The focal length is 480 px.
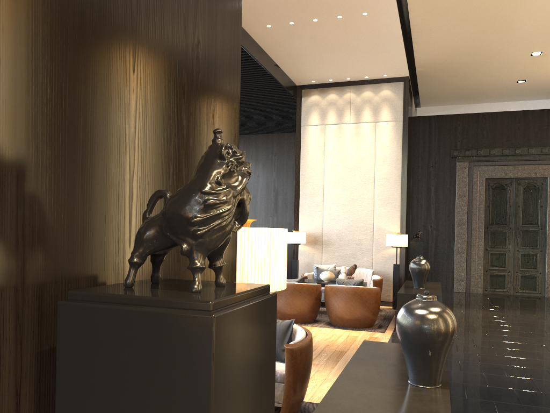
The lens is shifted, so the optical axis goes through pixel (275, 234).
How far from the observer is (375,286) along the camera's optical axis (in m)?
8.02

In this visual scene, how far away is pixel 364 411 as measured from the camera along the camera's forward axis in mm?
2112

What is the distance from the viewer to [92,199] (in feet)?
2.59

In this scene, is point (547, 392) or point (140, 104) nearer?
point (140, 104)

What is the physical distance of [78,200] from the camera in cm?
76

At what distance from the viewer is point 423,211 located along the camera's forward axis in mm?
11404

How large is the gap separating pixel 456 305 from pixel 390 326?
2.82 metres

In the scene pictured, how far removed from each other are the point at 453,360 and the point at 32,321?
4.98 m

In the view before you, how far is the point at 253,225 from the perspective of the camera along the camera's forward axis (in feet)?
42.0

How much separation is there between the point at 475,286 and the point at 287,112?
19.3ft

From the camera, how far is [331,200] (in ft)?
29.8

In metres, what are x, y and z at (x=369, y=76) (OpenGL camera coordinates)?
(1.71, 2.88, -8.64)

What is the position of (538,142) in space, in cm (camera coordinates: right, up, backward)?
(589, 205, -1061)

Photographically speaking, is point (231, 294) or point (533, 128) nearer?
point (231, 294)

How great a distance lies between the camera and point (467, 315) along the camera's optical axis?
7.81 m

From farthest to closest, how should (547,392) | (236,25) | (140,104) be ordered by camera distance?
(547,392) > (236,25) > (140,104)

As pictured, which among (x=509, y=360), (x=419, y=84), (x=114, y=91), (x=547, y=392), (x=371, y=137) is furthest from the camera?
(x=419, y=84)

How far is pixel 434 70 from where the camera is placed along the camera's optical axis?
8.85 m

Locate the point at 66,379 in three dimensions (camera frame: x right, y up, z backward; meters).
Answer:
(-0.28, -0.20, -0.65)

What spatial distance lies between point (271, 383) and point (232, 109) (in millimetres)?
799

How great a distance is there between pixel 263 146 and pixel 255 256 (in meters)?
11.5

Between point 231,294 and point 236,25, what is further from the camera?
point 236,25

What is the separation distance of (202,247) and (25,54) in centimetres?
36
